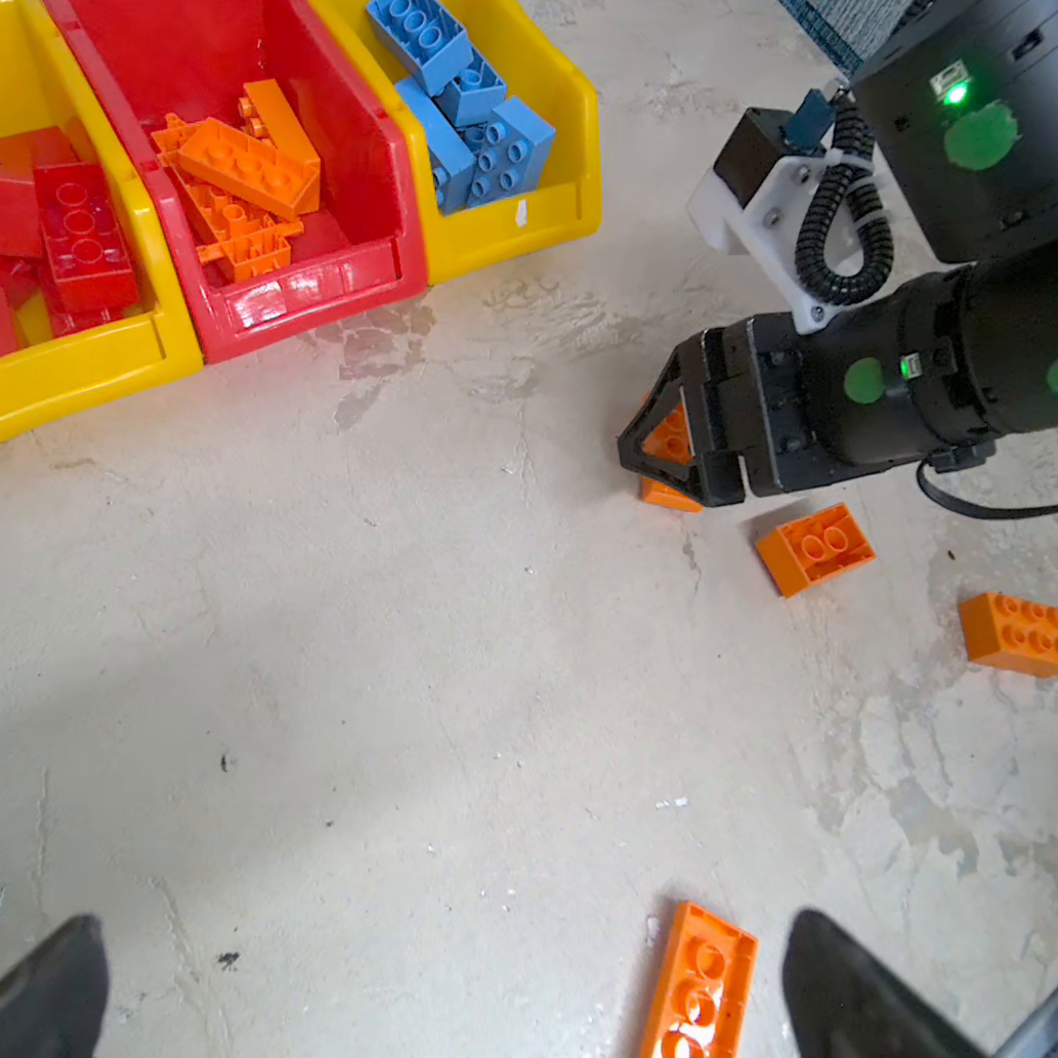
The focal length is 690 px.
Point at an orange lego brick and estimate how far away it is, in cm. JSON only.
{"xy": [690, 1045], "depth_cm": 25.9}
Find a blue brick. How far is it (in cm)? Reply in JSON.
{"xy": [424, 34], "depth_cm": 38.5}
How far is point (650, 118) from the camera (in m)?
0.498
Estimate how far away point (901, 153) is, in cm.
19.5
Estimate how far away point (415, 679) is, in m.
0.303
